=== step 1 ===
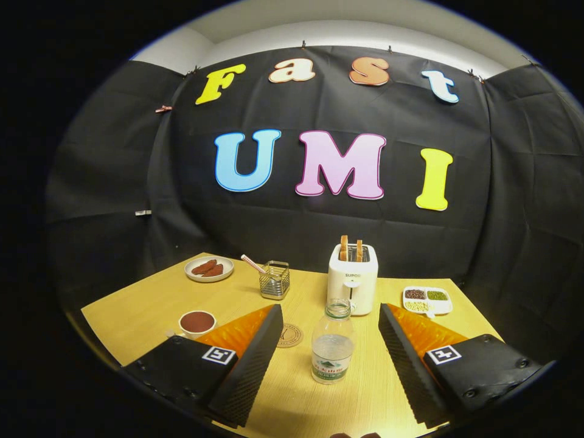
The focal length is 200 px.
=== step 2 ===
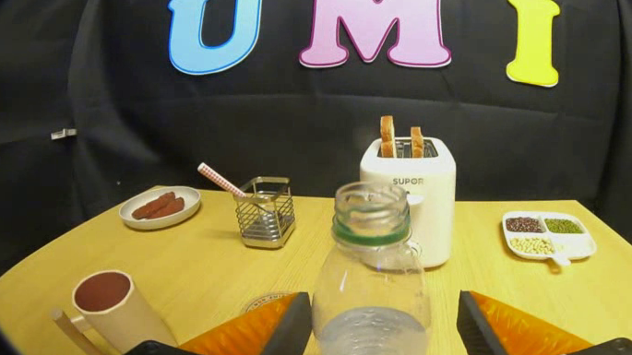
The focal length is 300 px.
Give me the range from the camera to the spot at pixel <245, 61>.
Somewhere near 68.9 cm.

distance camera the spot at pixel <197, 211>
Around 63.8 cm.

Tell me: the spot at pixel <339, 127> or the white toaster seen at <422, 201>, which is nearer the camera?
the white toaster seen at <422, 201>

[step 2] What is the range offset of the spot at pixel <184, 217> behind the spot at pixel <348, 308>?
46.3 cm more distance.

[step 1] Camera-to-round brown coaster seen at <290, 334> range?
About 35.9 cm from the camera.

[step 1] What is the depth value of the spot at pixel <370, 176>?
Close to 70.7 cm.

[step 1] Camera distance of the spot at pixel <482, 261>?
The spot at pixel <482, 261> sits about 60.6 cm away.

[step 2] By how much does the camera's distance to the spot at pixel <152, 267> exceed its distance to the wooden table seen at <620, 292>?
Around 20.3 cm, I think.

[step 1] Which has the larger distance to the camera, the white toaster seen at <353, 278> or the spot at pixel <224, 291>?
That's the spot at pixel <224, 291>.

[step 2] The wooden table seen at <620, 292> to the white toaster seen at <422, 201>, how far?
Roughly 31.8 cm in a straight line.

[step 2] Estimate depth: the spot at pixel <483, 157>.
Maybe 63.2 cm.

